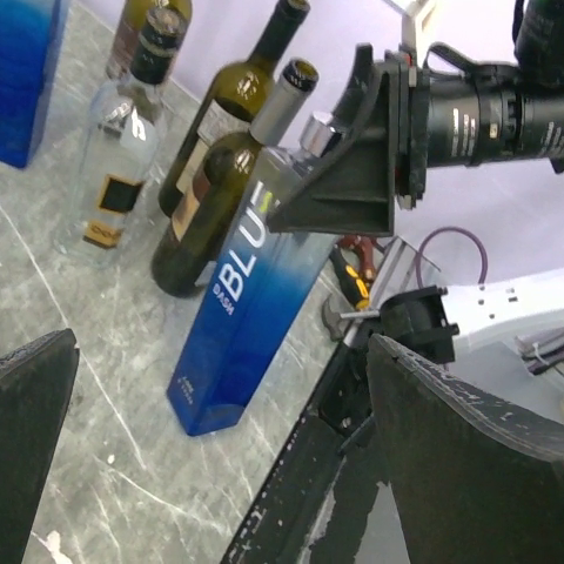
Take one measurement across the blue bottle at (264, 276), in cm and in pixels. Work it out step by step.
True size ~ 7.4 cm
Edges: (218, 258), (307, 293)
Size in the image = sqrt((307 - 218)**2 + (293 - 258)**2) = 96 px
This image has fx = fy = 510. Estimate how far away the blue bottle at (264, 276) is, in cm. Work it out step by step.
Depth = focal length * true size / size in the image = 510 * 7.4 / 96 = 39.3 cm
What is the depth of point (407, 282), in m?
0.789
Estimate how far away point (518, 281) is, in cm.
51.5
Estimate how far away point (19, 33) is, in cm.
45.5
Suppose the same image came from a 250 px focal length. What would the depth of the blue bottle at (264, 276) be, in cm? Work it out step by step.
Depth = focal length * true size / size in the image = 250 * 7.4 / 96 = 19.3 cm
